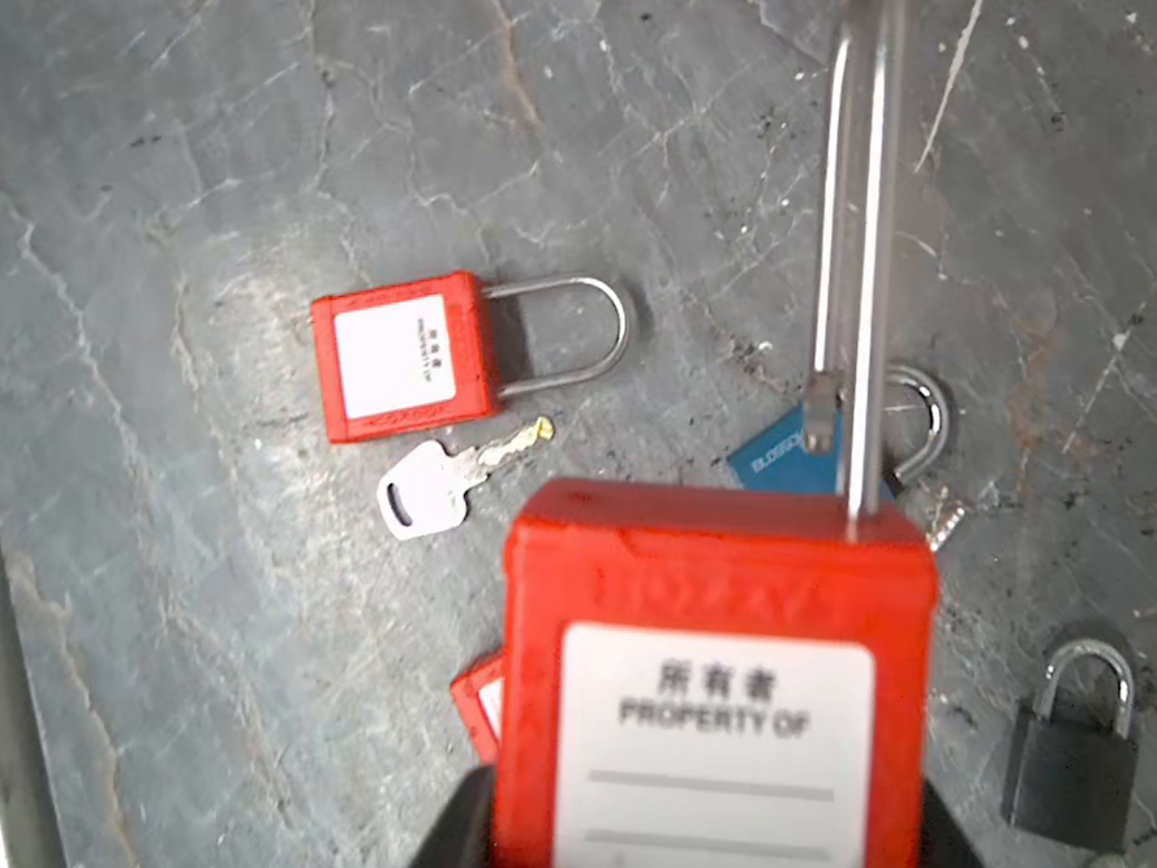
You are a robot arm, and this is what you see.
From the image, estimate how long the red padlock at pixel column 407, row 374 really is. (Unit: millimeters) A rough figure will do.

87 millimetres

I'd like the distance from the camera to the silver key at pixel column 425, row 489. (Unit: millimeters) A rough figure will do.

257 millimetres

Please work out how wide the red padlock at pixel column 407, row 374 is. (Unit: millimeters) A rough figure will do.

38 millimetres

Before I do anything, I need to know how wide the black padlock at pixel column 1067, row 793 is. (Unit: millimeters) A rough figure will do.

34 millimetres

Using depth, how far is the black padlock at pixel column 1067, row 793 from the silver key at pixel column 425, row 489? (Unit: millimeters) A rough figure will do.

196 millimetres

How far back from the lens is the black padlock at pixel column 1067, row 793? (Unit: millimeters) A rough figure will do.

240 millimetres

